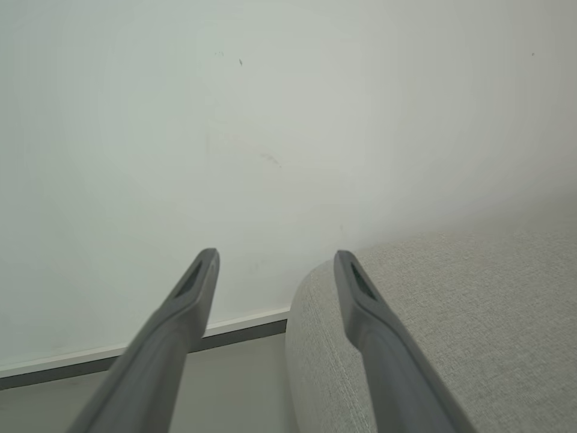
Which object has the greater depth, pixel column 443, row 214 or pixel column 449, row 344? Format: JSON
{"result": "pixel column 443, row 214"}
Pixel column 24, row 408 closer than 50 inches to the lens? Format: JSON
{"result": true}
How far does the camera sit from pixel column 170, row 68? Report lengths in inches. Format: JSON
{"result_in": 18.7}
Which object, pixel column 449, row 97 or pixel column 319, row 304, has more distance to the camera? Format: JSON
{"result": "pixel column 449, row 97"}
